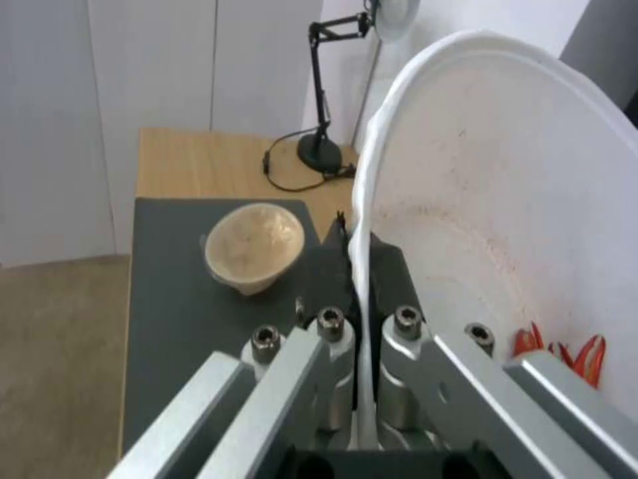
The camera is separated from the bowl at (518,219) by 20 cm.
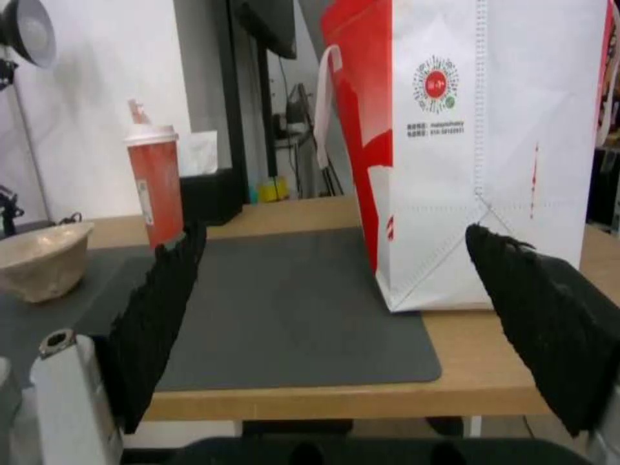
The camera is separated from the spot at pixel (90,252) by 71 cm.
